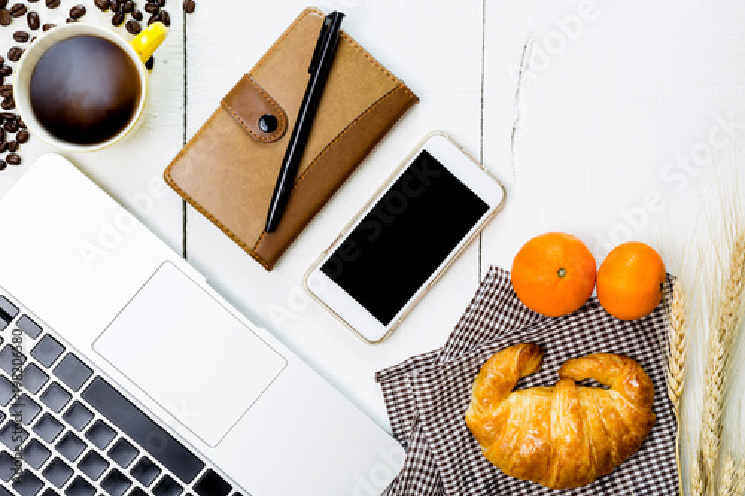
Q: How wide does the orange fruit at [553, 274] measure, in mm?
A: 53 millimetres
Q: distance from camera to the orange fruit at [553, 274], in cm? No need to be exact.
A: 70 centimetres
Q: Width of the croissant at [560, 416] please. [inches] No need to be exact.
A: 5 inches
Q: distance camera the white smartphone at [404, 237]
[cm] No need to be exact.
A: 74 centimetres
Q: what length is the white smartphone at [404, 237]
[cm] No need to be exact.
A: 14 centimetres
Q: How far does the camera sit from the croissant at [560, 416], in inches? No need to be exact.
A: 29 inches
